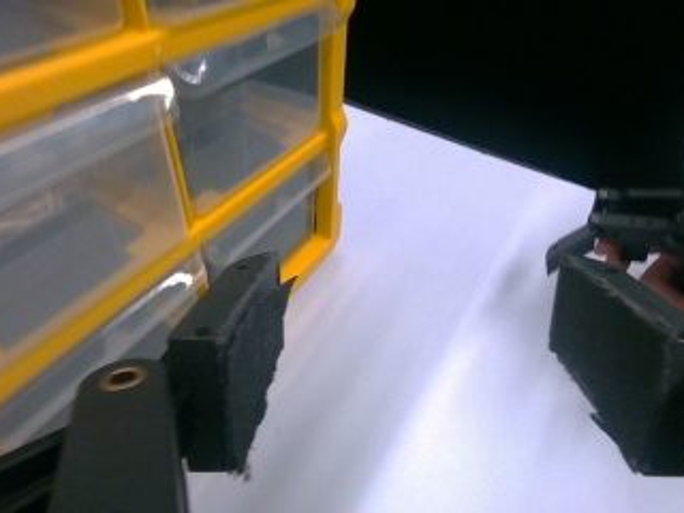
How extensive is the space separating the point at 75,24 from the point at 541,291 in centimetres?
35.8

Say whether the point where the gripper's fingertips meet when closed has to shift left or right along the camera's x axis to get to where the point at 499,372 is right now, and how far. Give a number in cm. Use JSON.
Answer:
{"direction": "right", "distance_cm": 9.5}

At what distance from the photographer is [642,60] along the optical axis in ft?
3.27

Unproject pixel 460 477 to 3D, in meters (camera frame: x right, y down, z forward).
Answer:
(0.072, 0.134, 0.275)

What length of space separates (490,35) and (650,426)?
3.989 feet

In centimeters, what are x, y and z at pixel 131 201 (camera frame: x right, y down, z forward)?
(-8.7, -2.3, 19.9)

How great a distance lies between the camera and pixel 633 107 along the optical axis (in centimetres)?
106.2

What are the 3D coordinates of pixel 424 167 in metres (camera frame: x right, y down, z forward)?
(0.090, -0.096, 0.498)

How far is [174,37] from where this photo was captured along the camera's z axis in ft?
0.60

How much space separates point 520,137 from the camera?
1240 millimetres

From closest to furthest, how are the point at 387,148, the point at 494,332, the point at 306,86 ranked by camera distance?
the point at 306,86 < the point at 494,332 < the point at 387,148

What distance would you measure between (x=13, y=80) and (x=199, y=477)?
22.0 centimetres

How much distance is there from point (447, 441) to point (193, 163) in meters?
0.22

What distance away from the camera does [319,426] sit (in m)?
0.29

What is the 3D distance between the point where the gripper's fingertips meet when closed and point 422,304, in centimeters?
26.1

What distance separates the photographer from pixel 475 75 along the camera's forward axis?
1184 mm

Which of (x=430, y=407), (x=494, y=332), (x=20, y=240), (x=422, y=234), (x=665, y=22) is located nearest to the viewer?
(x=20, y=240)

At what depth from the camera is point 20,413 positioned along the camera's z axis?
190 millimetres

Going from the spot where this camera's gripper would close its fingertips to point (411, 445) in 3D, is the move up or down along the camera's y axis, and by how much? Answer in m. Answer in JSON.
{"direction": "down", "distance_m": 0.111}

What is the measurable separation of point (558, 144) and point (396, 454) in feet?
3.78

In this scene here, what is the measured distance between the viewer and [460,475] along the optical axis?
0.905 feet

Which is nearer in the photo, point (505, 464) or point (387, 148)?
point (505, 464)

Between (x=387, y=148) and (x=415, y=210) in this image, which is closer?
(x=415, y=210)

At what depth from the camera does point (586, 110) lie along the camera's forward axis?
111.8 cm

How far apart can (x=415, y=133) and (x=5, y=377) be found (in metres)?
0.46

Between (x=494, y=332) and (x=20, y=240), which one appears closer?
(x=20, y=240)

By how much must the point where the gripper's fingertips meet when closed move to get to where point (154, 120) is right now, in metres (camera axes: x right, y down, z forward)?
(-0.088, -0.059, 0.068)
